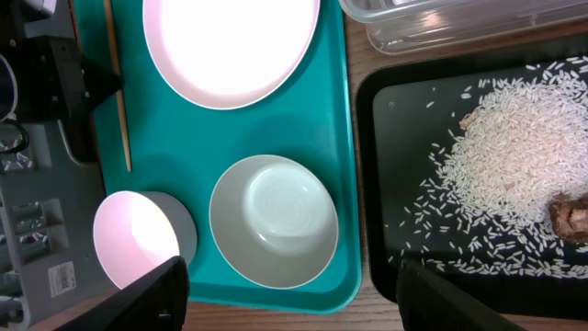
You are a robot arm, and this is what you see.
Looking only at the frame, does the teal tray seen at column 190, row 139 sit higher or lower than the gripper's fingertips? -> The teal tray seen at column 190, row 139 is higher in the frame.
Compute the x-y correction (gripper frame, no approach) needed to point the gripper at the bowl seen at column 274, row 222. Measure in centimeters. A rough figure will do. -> It's 2 cm left and 11 cm down.
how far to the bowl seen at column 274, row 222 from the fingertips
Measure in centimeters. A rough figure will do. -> Roughly 21 cm.
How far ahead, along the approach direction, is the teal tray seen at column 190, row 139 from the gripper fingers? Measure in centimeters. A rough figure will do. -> 24 cm forward.
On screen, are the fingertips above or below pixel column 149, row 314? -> The fingertips appear above pixel column 149, row 314 in the picture.
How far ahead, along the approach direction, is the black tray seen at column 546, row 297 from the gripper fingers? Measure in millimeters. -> I'd say 101 mm.
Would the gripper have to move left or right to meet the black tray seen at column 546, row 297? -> Right for the black tray seen at column 546, row 297.
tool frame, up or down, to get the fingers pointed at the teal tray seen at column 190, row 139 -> Move the gripper down.
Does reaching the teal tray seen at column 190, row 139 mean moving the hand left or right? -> Left!
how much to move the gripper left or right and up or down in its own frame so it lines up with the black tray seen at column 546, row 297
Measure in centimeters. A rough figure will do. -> It's 20 cm right and 12 cm down.
